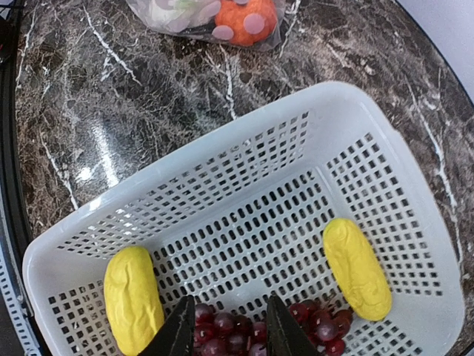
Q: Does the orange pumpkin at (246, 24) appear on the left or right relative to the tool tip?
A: Right.
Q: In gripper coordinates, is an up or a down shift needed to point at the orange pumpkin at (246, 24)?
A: Up.
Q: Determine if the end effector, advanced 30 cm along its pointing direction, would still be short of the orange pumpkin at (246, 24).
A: No.
